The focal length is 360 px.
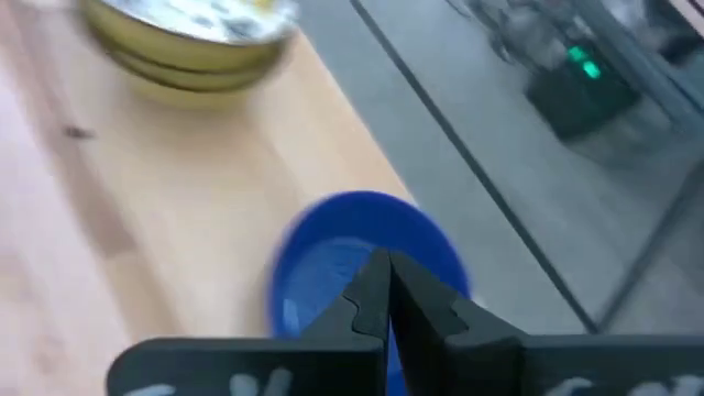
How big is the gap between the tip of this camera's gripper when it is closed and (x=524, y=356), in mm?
73

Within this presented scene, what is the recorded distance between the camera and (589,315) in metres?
1.489

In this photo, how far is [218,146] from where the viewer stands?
0.805 ft

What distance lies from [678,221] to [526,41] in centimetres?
149.7

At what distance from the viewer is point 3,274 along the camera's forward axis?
281 millimetres

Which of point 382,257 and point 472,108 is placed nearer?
point 382,257

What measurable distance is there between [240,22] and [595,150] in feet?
7.264

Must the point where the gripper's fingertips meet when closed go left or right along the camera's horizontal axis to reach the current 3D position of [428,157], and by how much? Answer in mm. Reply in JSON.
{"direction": "right", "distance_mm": 301}

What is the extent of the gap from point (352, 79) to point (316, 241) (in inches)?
54.44

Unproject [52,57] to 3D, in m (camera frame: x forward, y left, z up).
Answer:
(0.368, 0.314, 0.147)

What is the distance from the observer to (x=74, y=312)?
0.948 ft

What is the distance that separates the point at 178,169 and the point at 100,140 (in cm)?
4.7

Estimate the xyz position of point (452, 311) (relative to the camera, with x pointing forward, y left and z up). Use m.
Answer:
(0.067, -0.019, -0.021)

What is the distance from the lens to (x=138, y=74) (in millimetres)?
196

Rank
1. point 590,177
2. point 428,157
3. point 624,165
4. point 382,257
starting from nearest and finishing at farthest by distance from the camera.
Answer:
point 382,257 → point 428,157 → point 590,177 → point 624,165

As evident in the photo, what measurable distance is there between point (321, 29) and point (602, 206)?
5.529 feet

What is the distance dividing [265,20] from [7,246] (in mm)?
283

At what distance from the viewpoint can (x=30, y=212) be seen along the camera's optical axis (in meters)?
0.305

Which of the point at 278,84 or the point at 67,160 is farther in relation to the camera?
the point at 67,160

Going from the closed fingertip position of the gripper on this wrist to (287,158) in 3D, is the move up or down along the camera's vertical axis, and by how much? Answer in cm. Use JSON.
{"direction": "up", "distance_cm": 4.8}

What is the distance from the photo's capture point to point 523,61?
1843mm

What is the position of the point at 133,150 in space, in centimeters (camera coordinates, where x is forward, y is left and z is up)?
(22.1, 13.8, 3.1)

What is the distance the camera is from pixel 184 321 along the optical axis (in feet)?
0.633

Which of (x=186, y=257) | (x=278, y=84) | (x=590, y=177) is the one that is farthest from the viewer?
(x=590, y=177)

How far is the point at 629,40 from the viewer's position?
149.7 centimetres

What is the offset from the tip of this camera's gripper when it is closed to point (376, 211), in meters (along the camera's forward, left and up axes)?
(0.129, -0.004, 0.010)

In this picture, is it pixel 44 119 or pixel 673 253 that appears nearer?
pixel 44 119
